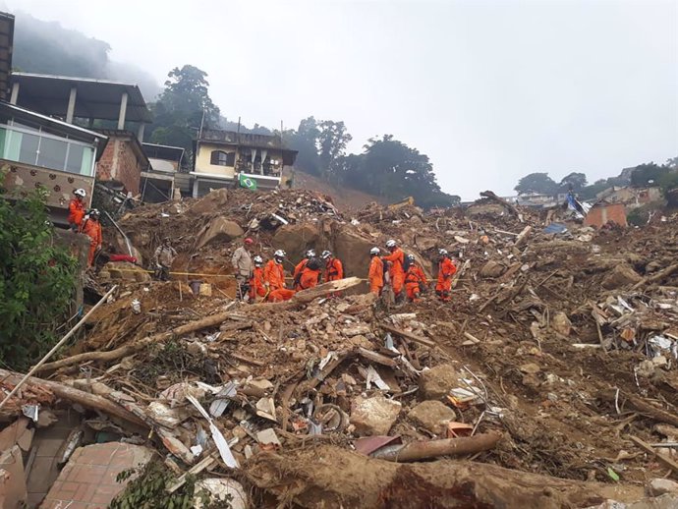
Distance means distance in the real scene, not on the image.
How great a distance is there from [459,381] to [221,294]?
753 centimetres

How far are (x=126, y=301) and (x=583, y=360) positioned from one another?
26.8ft

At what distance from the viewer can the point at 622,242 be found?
16484 millimetres

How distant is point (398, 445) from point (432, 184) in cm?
4779

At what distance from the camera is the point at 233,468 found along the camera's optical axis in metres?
4.10

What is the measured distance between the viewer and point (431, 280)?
13.7 metres

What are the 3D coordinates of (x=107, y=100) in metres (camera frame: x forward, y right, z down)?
(26.78, -13.42, -8.92)

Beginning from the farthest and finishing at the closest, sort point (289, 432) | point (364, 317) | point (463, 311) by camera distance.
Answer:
point (463, 311) → point (364, 317) → point (289, 432)

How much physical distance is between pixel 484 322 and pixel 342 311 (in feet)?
10.4

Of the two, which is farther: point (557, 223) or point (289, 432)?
point (557, 223)

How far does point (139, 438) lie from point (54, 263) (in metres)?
3.29

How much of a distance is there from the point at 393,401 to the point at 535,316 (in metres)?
5.59

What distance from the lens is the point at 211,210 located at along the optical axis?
59.6ft

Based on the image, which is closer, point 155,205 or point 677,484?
point 677,484

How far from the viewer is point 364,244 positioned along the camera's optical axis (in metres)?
14.6

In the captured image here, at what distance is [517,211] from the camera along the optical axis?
23875 mm

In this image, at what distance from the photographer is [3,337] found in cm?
564

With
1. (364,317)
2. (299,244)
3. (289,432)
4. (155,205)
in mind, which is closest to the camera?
(289,432)

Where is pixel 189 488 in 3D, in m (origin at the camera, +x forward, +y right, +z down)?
(3.82, -1.24, 1.94)

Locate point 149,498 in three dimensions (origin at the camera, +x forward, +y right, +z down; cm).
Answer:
(366, -150, 194)

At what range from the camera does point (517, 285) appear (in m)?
10.7

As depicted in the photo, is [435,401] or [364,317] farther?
[364,317]

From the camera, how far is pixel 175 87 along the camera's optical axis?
173 ft
